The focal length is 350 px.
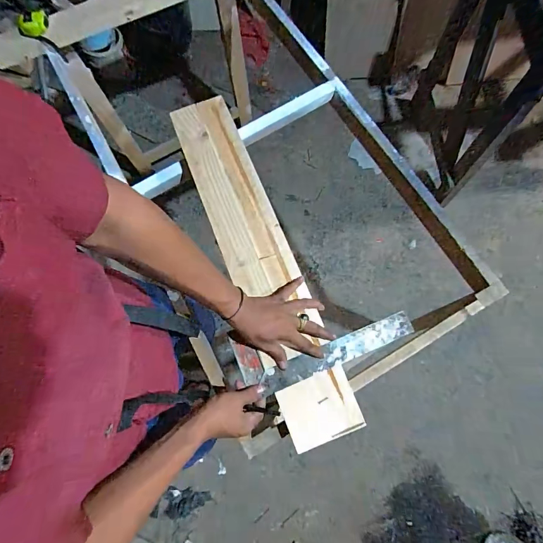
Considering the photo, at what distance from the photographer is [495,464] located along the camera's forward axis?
128.8 centimetres

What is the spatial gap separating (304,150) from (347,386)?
128.5 cm

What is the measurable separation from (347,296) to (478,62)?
46.14 inches

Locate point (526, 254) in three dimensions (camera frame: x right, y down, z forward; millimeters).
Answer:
(1077, -73, 1482)

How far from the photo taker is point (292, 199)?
62.62 inches

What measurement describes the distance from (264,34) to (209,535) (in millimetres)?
2273

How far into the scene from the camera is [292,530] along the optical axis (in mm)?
1233

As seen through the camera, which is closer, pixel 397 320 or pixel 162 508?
pixel 397 320

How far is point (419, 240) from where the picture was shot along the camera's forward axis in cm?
150.2

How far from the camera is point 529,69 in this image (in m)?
1.455

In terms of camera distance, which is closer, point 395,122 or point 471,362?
point 471,362

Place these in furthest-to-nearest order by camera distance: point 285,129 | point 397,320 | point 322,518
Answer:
1. point 285,129
2. point 322,518
3. point 397,320

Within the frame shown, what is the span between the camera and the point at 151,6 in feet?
2.940

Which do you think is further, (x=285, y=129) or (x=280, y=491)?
(x=285, y=129)

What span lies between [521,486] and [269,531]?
2.984ft

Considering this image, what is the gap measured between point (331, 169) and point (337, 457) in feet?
3.912

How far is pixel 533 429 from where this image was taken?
1.324 meters

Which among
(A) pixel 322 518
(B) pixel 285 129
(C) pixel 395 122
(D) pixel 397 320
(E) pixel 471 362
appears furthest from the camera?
(C) pixel 395 122

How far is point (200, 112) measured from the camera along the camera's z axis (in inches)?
30.56

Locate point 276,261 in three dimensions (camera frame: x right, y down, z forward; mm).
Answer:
(10, -20, 660)

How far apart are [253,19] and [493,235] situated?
5.189ft

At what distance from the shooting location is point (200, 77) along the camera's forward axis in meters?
1.801

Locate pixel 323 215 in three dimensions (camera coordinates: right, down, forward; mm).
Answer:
(231, -248, 1555)
